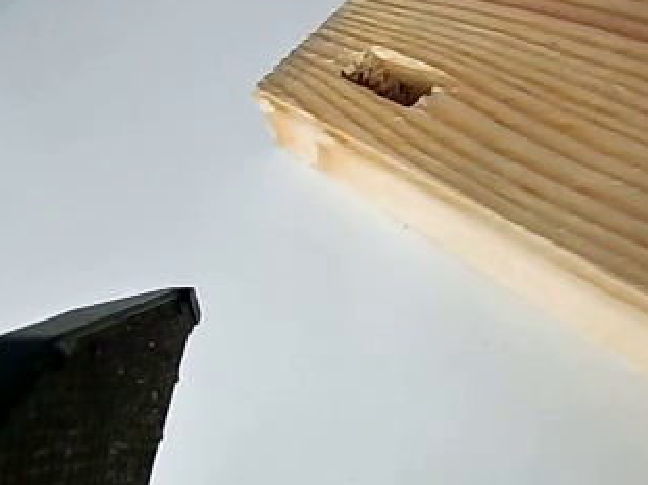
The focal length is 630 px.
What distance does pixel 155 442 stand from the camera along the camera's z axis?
90mm

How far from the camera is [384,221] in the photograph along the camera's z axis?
0.624ft

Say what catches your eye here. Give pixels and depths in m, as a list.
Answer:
- board (644, 34): 0.149 m

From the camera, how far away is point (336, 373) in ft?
0.529

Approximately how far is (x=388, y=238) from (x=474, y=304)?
0.130 ft

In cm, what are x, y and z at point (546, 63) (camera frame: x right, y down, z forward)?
(5.8, -4.7, 15.9)

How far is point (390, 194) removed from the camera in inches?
7.05

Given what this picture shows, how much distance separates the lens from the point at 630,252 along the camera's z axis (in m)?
0.114

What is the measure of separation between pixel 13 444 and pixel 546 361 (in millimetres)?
106

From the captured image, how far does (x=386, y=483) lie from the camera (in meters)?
0.136

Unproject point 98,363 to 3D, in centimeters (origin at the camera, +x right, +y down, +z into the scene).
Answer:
(-2.5, 1.4, 7.6)

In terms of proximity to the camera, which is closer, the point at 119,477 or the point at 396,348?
the point at 119,477

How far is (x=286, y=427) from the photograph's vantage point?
159mm

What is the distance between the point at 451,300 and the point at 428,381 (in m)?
0.023

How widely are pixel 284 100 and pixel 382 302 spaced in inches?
3.04

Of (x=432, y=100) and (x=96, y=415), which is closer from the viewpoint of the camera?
(x=96, y=415)

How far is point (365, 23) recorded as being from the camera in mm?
215
